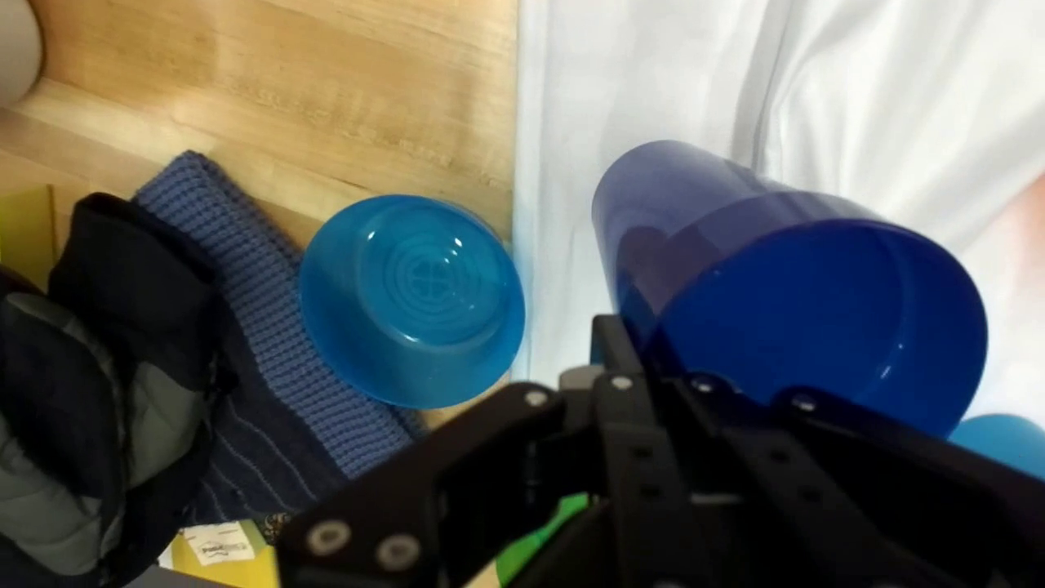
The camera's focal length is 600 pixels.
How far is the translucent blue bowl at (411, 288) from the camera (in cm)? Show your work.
Real size ≈ 12.1 cm
Opposite edges: (300, 279), (523, 324)
Size in the image = √((523 − 300)² + (324 − 279)²) = 227 px
Depth = focal length × real size ÷ size in the image = 600 × 12.1 ÷ 227 = 32.0 cm
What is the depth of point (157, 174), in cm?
31.9
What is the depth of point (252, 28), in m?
0.309
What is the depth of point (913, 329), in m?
0.175
